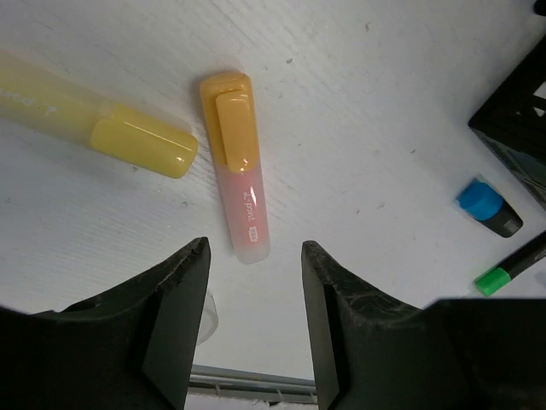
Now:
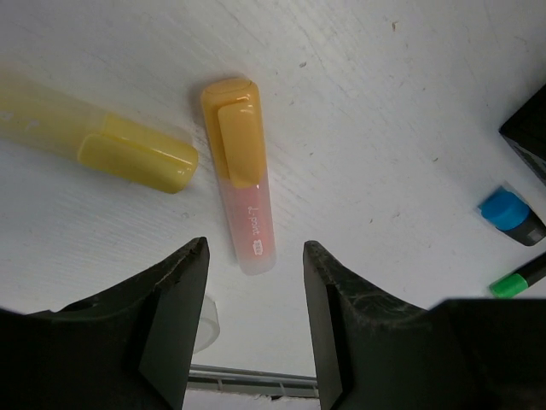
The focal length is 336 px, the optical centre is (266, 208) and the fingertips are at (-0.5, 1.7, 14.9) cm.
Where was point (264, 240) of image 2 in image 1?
[259, 227]
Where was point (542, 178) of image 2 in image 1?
[511, 169]
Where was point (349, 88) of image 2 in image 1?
[331, 83]
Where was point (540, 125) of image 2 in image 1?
[503, 117]
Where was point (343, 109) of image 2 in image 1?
[327, 103]
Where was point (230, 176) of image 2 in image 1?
[228, 161]
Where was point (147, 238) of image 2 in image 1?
[148, 228]
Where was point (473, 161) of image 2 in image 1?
[448, 153]
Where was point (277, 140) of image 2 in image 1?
[268, 131]
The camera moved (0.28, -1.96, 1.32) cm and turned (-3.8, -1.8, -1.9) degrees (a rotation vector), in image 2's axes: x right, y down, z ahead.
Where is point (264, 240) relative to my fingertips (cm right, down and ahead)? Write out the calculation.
Match in image 1: (259, 227)
Lens distortion: small
Corrected for the turn = (259, 227) rotated by (3.8, 1.8, 1.9) degrees = (269, 205)
Parallax in y = 205 − 240 = -35 px
Pixels from centre = 205 − 208 = -3 px
Depth = (focal length × move down − pixels from centre × move ahead) / parallax = (336 × (-1.96) − (-3) × 1.32) / (-35) = (-658.56 − (-3.96)) / (-35) = -654.6 / (-35) = 18.7 cm
Right of the camera = (x − centre x) × depth / focal length = (264 − 266) × 18.7 / 336 = -0.1 cm
Down from the camera = (y − centre y) × depth / focal length = (240 − 208) × 18.7 / 336 = 1.8 cm
Offset = (right, down, depth) − fingertips = (-0.1, 1.8, 18.7) − (-0.5, 1.7, 14.9) = (0.4, 0.1, 3.8) cm
Between the fingers? no
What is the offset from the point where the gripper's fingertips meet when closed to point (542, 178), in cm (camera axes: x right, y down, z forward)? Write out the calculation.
Match in image 1: (511, 169)
Lens distortion: small
Corrected for the turn = (511, 169) rotated by (3.8, 1.8, 1.9) degrees = (532, 154)
Parallax in y = 154 − 178 = -24 px
Pixels from centre = 154 − 208 = -54 px
Depth = (focal length × move down − pixels from centre × move ahead) / parallax = (336 × (-1.96) − (-54) × 1.32) / (-24) = (-658.56 − (-71.28)) / (-24) = -587.28 / (-24) = 24.5 cm
Right of the camera ≈ 20.4 cm
Down from the camera ≈ -2.2 cm
Offset = (right, down, depth) − fingertips = (20.4, -2.2, 24.5) − (-0.5, 1.7, 14.9) = (20.9, -3.9, 9.6) cm
Between the fingers? no
